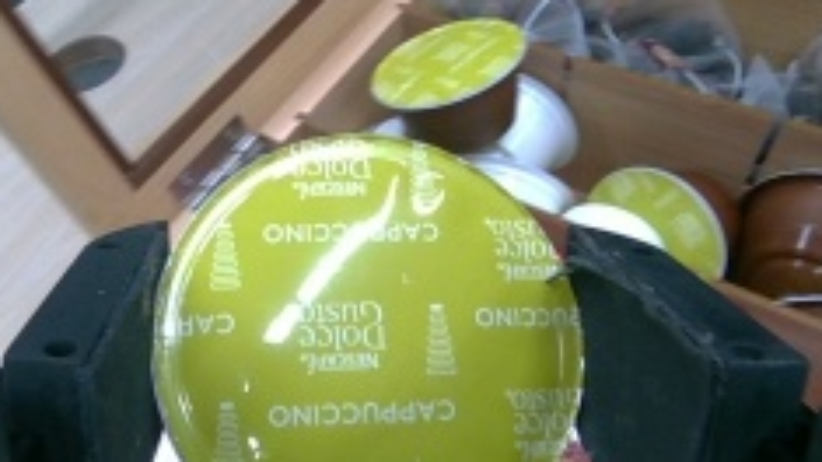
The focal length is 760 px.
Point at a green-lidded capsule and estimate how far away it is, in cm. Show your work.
Pixel: (369, 351)
Edges: (152, 353), (582, 353)
Size in the image = 582 − 152 = 430 px
Actual size ≈ 4.8 cm
Distance = focal length × actual size ÷ size in the image = 760 × 4.8 ÷ 430 = 8.5 cm
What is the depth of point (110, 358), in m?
0.073
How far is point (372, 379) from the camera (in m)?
0.081
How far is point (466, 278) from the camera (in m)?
0.085
